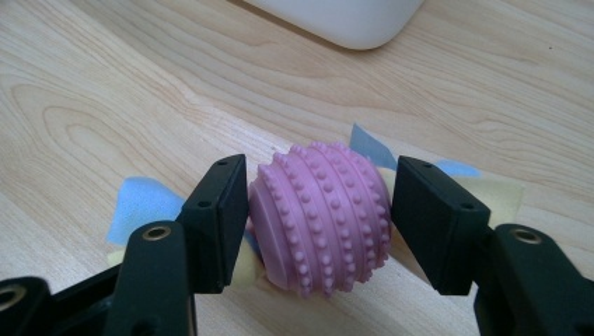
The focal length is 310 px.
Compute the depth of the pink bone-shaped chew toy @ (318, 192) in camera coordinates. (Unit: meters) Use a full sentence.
From where the picture was taken, the pink bone-shaped chew toy @ (318, 192) is about 0.093 meters away.
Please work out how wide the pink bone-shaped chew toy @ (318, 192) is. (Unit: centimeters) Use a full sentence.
For the pink bone-shaped chew toy @ (318, 192), the width is 4.4 centimeters.
